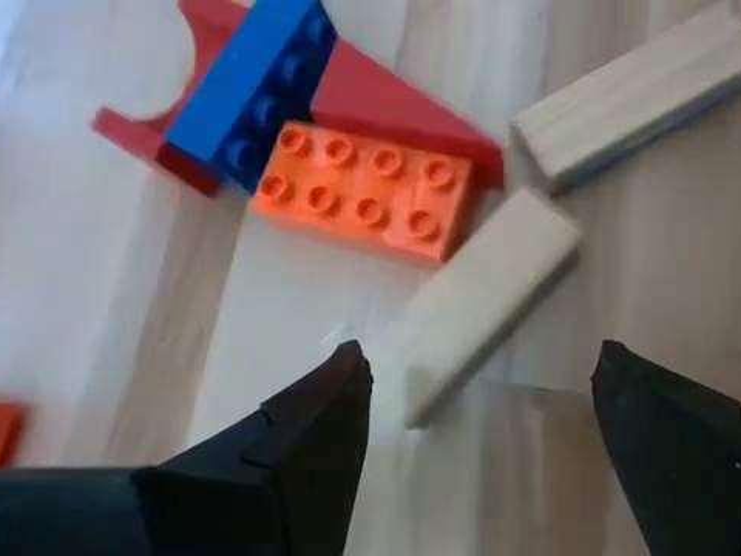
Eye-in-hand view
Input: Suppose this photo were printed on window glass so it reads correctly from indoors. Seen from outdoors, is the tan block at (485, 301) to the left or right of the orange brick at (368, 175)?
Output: Left
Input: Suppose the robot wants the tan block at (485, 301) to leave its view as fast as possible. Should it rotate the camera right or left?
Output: Left
